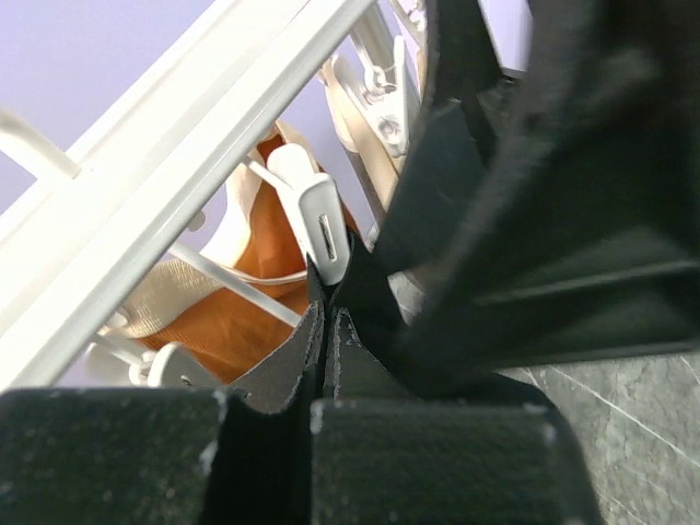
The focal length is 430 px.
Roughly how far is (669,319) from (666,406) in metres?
0.422

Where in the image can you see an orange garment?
[235,323]

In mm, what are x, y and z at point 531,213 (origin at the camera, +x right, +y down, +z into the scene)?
(41, -12, 96)

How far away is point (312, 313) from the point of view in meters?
0.135

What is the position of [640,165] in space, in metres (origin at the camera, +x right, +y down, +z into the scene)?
(0.061, -0.021, 0.089)

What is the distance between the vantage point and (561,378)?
1.562 ft

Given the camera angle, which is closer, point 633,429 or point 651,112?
point 651,112

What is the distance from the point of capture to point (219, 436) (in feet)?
0.120

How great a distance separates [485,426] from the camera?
0.106ft

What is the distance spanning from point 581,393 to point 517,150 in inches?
18.09

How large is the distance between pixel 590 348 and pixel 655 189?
0.041 metres

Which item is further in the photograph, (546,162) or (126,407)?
(546,162)

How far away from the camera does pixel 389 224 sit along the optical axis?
167 millimetres

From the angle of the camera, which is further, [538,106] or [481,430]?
[538,106]

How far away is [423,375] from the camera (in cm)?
12.2

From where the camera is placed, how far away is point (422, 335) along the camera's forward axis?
11.5 cm

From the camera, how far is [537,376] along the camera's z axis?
1.606 ft

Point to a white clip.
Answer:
[319, 224]
